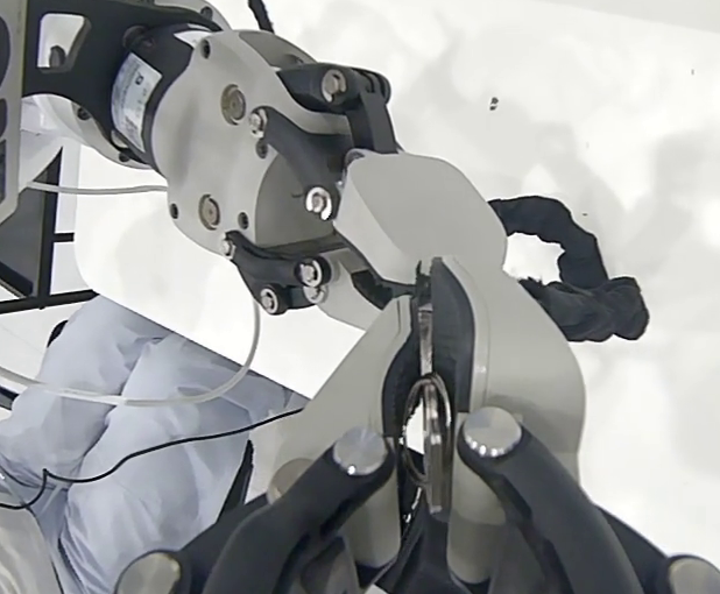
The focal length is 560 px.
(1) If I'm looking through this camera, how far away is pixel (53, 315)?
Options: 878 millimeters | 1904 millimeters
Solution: 1904 millimeters
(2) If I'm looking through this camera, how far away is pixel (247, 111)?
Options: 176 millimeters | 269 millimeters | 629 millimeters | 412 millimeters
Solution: 176 millimeters
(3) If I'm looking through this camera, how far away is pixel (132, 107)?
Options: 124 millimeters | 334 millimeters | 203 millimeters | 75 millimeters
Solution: 203 millimeters
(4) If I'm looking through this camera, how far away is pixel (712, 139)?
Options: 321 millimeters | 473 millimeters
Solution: 321 millimeters
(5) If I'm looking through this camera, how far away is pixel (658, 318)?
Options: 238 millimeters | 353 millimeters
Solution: 353 millimeters
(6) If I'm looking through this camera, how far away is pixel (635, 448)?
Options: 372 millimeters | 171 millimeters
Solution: 372 millimeters
